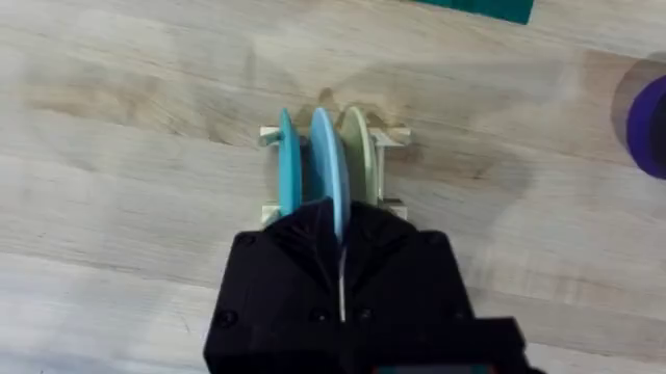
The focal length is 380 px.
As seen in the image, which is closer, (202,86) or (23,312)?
(202,86)

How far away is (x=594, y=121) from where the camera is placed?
13.16 inches

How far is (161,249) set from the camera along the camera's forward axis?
351 millimetres

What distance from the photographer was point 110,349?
1.206ft

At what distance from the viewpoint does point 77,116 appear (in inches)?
13.01

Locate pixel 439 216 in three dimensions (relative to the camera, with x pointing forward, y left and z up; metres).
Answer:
(0.348, -0.093, -0.032)

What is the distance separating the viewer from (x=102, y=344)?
1.203ft

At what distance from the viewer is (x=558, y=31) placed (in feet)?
1.054

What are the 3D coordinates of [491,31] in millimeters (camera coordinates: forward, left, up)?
(321, -130, 127)

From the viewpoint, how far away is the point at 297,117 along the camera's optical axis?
1.088ft

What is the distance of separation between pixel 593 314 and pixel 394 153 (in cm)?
25.0

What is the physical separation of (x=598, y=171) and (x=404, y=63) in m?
0.201

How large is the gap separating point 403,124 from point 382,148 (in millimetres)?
29

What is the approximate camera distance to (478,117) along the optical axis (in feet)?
1.093

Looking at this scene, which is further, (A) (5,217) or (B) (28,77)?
(A) (5,217)

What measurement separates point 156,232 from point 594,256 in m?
0.407

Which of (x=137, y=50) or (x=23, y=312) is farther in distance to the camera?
(x=23, y=312)

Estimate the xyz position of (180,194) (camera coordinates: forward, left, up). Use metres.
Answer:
(0.343, 0.141, -0.012)

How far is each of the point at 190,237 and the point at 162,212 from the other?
0.110 feet

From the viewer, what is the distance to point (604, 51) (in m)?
0.324

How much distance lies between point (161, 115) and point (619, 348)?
484 millimetres
